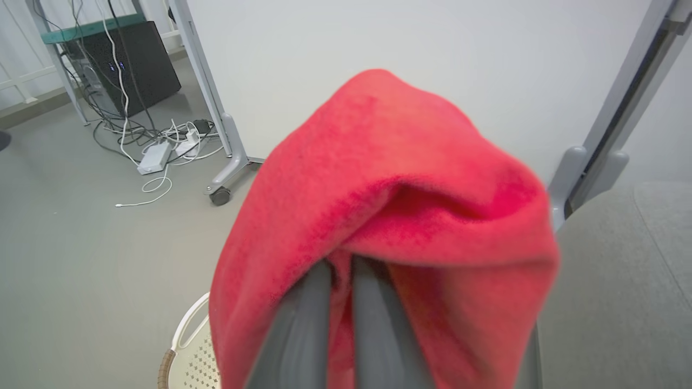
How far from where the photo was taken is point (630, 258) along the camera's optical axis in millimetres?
269

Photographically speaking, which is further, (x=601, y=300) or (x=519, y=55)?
(x=519, y=55)

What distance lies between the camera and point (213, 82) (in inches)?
32.09

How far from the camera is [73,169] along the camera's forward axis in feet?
3.933

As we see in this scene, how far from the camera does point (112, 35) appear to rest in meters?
1.443

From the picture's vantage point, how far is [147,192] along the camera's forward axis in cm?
98.9

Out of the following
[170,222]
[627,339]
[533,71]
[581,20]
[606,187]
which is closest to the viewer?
[627,339]

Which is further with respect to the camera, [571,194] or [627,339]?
[571,194]

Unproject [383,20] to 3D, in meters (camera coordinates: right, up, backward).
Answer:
(0.083, 0.363, -0.550)

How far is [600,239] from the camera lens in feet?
1.040

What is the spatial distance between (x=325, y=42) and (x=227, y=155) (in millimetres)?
731

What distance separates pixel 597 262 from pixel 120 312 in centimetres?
92.9

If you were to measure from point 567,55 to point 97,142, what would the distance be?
199.5 centimetres

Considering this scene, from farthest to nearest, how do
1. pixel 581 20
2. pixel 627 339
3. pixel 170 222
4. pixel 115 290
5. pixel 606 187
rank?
pixel 170 222
pixel 115 290
pixel 606 187
pixel 581 20
pixel 627 339

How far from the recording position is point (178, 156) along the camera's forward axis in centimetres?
117.6

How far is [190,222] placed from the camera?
84.5cm

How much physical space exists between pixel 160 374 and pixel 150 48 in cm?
213.5

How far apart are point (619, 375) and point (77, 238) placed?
1.291m

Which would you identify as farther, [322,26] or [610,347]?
[322,26]

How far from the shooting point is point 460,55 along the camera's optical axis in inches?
21.31

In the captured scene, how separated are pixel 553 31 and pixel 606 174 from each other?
1.151ft

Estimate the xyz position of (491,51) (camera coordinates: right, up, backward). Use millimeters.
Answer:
(295, 283, -519)

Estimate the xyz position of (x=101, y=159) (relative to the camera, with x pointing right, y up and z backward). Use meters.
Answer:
(-1.176, 0.162, -1.244)
